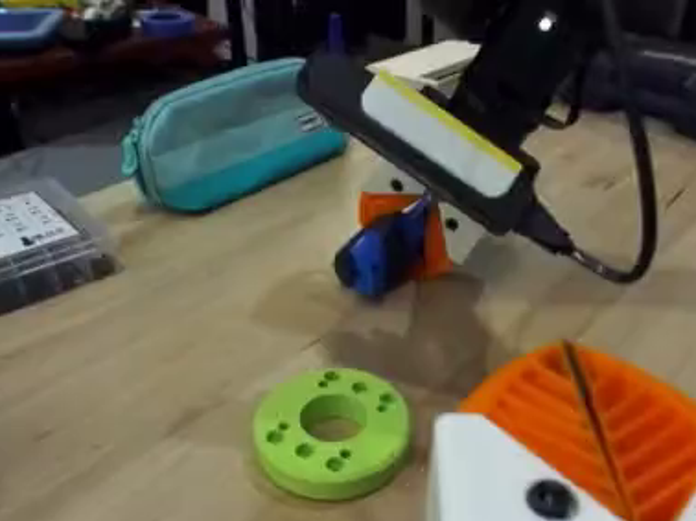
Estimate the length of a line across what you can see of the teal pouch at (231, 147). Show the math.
True size ≈ 10.5 cm
Opposite edges: (203, 81), (251, 192)
Size in pixels = √((251 − 203)² + (192 − 81)²) = 121 px
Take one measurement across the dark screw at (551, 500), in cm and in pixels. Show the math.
True size ≈ 1.0 cm
Opposite edges: (527, 500), (575, 500)
Size in pixels = 575 − 527 = 48 px
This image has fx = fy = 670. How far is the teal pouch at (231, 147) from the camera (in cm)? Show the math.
Distance = focal length × true size ÷ size in pixels = 670 × 10.5 ÷ 121 = 58.1 cm
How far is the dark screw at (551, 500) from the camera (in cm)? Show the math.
Distance = focal length × true size ÷ size in pixels = 670 × 1.0 ÷ 48 = 14.0 cm
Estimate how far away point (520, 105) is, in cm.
41.0
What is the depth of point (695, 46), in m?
0.878
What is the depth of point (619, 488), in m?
0.152
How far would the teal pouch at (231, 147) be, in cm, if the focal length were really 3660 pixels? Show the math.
Distance = focal length × true size ÷ size in pixels = 3660 × 10.5 ÷ 121 = 317.6 cm
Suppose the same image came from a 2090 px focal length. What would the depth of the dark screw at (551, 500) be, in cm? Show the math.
Distance = focal length × true size ÷ size in pixels = 2090 × 1.0 ÷ 48 = 43.5 cm
